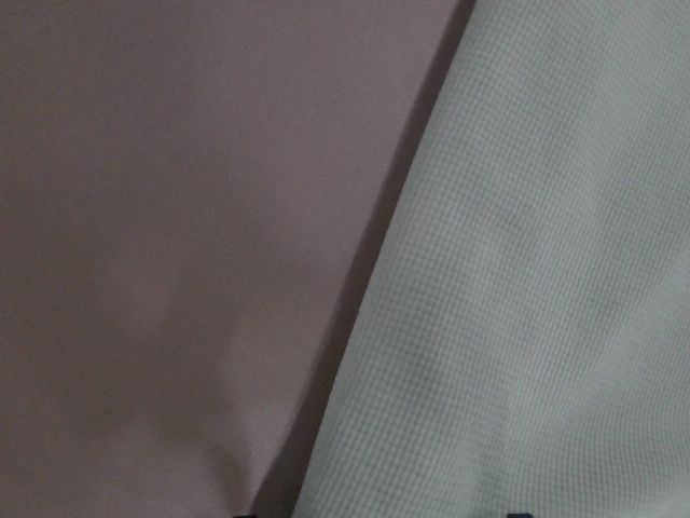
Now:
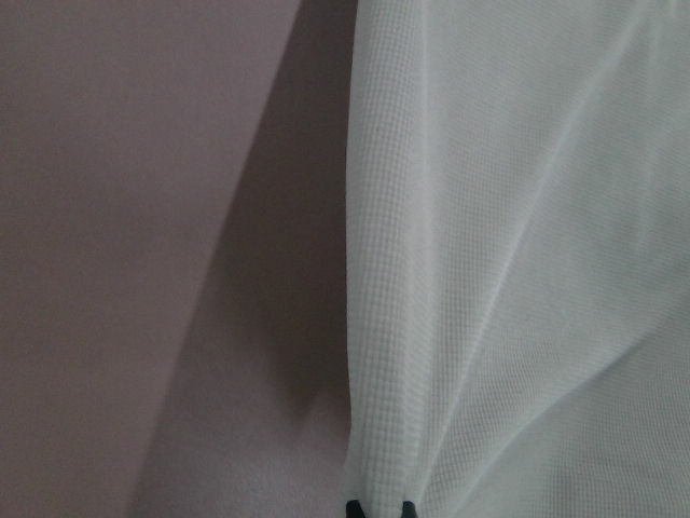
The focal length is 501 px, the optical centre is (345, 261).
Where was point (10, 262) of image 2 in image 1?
out of view
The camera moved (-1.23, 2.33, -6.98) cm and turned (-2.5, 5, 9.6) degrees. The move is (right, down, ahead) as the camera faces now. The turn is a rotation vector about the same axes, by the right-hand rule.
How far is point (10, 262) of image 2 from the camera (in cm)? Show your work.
In image 1: out of view, so can't triangulate
Depth by eye: about 18.5 cm
